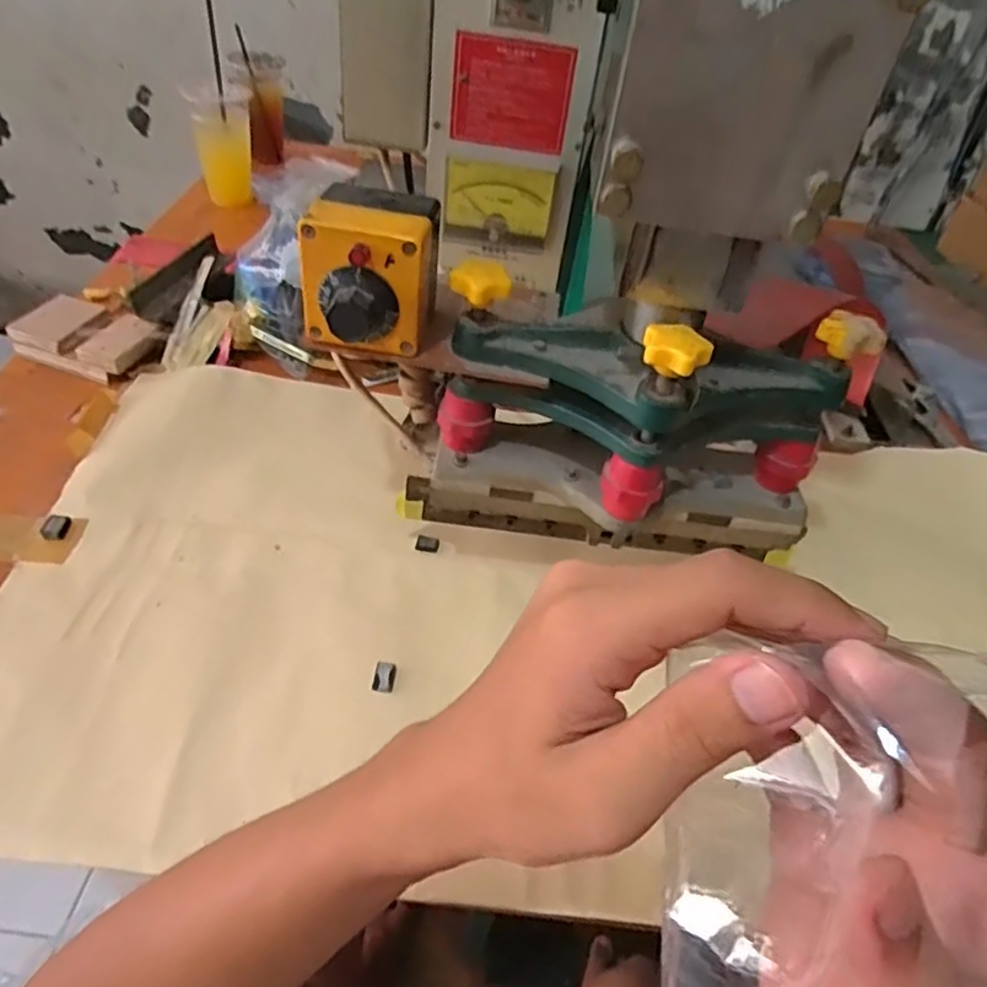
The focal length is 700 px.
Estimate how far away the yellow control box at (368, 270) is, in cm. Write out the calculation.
Opposite edges: (367, 186), (367, 354)
Actual size: about 10.1 cm
Size in pixels = 354 - 186 = 168 px
Distance = focal length * actual size / size in pixels = 700 * 10.1 / 168 = 42.1 cm
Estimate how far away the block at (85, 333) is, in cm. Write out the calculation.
Opposite edges: (20, 317), (146, 358)
Actual size: about 13.4 cm
Size in pixels = sqrt((146 - 20)^2 + (358 - 317)^2) = 133 px
Distance = focal length * actual size / size in pixels = 700 * 13.4 / 133 = 70.5 cm
